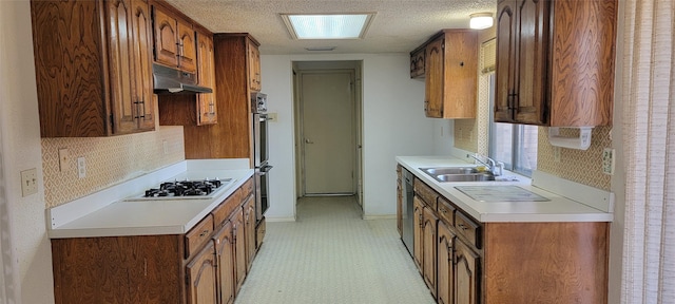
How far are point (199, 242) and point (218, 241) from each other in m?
0.37

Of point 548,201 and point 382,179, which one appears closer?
point 548,201

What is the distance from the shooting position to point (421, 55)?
4.79 m

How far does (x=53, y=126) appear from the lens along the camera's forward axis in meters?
1.98

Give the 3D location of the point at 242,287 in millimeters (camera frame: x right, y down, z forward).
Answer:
(-748, 1062, 3496)

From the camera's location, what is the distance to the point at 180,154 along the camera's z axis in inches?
158

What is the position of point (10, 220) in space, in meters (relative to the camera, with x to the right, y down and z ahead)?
(-1.30, 0.27, 1.77)

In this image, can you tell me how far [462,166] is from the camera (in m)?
3.92

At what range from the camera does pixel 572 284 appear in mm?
2158

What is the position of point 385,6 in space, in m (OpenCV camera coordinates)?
(0.32, -0.98, 3.01)

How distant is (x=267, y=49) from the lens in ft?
16.1

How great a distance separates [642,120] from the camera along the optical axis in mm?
1787

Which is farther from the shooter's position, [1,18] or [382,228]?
[382,228]

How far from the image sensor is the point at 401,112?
5512 mm

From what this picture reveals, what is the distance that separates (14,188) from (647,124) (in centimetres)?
255

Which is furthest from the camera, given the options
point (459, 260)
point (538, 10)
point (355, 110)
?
point (355, 110)

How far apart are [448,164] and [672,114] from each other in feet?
7.93

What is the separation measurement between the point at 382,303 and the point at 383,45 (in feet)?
9.01

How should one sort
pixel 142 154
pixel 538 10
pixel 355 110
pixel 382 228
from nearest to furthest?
pixel 538 10
pixel 142 154
pixel 382 228
pixel 355 110

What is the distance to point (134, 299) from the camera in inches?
82.3

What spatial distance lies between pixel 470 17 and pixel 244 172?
2236mm

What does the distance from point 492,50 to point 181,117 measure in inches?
100

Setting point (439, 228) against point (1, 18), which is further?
point (439, 228)
